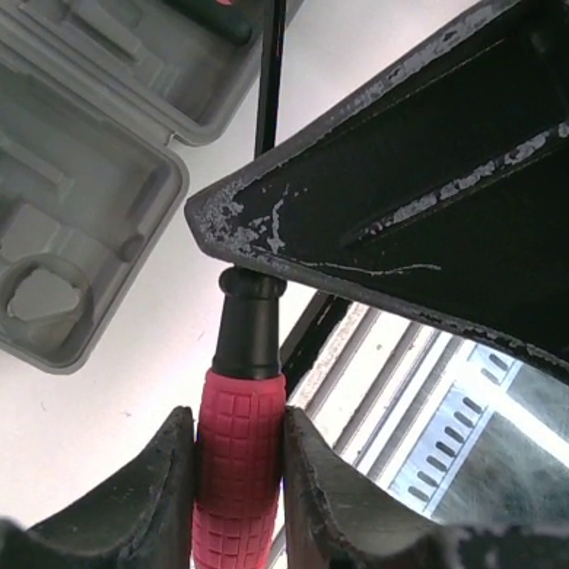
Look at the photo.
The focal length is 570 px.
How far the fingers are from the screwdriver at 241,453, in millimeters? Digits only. 19
